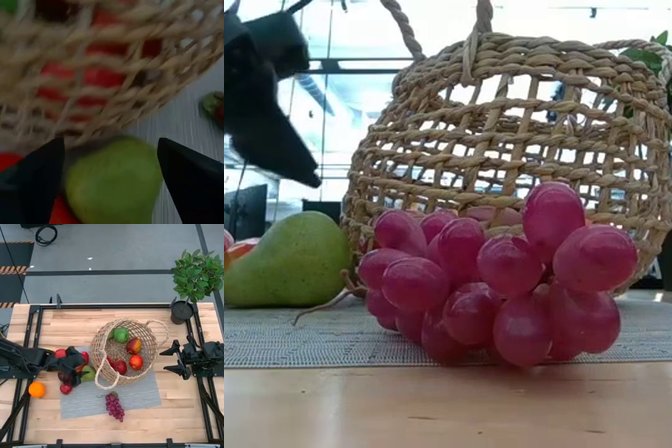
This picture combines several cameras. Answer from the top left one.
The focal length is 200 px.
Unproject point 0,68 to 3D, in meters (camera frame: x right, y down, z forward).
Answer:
(-0.057, -0.022, 0.099)

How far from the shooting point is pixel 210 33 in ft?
0.42

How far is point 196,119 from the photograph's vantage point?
0.24m

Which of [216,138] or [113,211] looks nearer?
[113,211]

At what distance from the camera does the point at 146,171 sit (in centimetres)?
14.3

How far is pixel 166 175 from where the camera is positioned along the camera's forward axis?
0.10m

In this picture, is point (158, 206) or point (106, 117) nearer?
point (106, 117)

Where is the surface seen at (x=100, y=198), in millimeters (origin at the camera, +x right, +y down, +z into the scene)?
(-8, 57, 133)

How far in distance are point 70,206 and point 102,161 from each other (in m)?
0.04

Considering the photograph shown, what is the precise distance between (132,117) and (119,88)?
0.04 meters

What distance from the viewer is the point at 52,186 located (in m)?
0.08

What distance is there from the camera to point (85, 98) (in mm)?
123

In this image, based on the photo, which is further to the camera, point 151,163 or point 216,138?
point 216,138

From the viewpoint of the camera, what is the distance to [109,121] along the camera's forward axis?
152 millimetres

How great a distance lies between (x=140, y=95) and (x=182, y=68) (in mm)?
34

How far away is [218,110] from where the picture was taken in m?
0.24

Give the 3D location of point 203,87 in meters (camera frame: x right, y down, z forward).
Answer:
(0.119, -0.032, 0.272)

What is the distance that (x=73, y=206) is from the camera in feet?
0.45

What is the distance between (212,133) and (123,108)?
14.4 centimetres

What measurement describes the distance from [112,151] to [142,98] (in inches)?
1.70

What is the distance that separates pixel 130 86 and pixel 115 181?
0.06 m
